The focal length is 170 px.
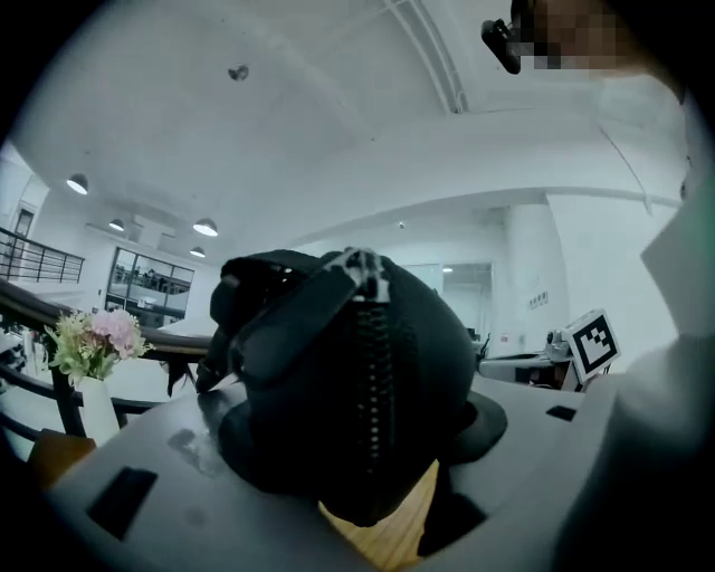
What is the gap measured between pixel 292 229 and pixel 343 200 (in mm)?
1028

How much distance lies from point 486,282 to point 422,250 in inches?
136.79

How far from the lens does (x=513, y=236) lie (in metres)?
1.857

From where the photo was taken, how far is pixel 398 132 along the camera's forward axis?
1.616 m

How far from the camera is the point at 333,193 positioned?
79.41 inches

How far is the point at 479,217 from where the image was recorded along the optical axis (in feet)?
8.584

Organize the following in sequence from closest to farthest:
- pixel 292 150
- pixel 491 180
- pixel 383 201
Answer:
pixel 491 180 → pixel 383 201 → pixel 292 150

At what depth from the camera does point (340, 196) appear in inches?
75.64

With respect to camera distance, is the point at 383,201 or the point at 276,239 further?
the point at 276,239

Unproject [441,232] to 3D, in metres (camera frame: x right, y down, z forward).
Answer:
(1.582, -1.024, 3.015)

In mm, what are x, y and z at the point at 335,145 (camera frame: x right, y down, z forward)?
(-368, -2081, 2071)

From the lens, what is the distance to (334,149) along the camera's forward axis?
6.991 feet

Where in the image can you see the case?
[336, 392]

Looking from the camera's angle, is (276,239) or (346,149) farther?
(276,239)

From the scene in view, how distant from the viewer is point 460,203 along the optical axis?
1.178 metres

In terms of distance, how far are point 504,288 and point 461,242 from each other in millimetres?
1099

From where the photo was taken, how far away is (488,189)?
3.159 feet

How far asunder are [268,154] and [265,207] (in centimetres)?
147.4
